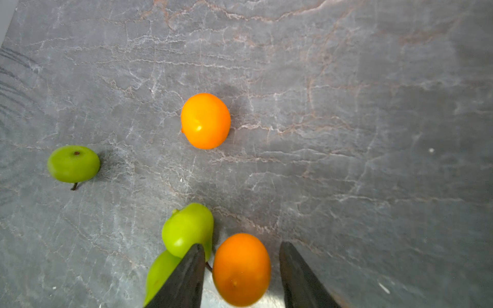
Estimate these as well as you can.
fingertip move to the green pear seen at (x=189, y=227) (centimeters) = left: 3, up: 1, forward: 1
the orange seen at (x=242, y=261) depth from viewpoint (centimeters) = 9
